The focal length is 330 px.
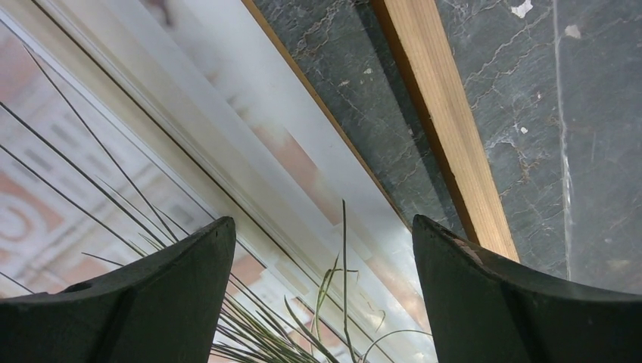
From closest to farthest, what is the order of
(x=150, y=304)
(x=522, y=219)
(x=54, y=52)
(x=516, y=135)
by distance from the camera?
(x=150, y=304) → (x=54, y=52) → (x=516, y=135) → (x=522, y=219)

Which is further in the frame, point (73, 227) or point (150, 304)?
point (73, 227)

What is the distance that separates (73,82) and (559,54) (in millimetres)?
196

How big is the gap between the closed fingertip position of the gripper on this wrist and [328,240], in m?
0.019

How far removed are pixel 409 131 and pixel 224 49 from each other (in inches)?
3.29

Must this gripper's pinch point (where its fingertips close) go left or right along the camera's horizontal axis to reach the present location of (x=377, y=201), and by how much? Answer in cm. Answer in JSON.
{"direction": "right", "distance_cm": 2.7}

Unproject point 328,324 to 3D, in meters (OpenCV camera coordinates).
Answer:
(0.002, 0.083, 0.190)

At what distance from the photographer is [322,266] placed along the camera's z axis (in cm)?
17.2

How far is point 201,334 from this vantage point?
10.7 centimetres

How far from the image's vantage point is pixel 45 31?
117 millimetres

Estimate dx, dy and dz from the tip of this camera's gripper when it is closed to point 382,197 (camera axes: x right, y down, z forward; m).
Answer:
(0.029, -0.012, 0.008)

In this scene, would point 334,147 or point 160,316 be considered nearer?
point 160,316

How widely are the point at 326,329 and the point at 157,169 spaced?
0.419 ft

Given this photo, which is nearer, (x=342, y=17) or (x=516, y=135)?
(x=342, y=17)

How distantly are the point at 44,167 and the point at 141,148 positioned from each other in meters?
0.042

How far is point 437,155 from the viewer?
14.8 centimetres

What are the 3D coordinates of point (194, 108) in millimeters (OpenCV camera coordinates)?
(-53, -30, 132)

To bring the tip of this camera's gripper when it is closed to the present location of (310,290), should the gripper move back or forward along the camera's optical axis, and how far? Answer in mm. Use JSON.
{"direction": "forward", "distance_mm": 28}

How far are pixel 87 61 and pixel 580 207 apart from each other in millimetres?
236

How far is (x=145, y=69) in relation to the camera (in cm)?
12.5

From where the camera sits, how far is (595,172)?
0.162 meters

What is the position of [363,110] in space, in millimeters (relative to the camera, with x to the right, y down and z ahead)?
(16, -31, 140)

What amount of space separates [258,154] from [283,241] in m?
0.047

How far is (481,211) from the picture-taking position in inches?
6.05

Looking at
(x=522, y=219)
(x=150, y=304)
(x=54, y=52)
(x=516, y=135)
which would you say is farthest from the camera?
(x=522, y=219)

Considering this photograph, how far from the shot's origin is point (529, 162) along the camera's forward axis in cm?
15.6

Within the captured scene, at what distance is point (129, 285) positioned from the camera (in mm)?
74
